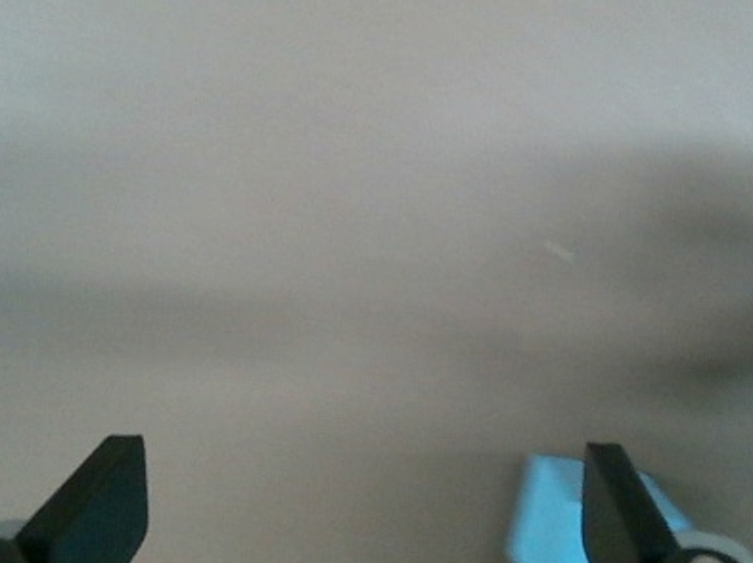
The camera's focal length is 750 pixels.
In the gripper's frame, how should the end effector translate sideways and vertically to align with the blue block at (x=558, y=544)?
0.081m to the right / 0.120m down
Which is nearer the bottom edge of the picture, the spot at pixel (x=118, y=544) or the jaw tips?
the spot at pixel (x=118, y=544)
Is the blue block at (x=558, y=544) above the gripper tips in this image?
no
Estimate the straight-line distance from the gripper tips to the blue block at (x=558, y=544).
0.234m
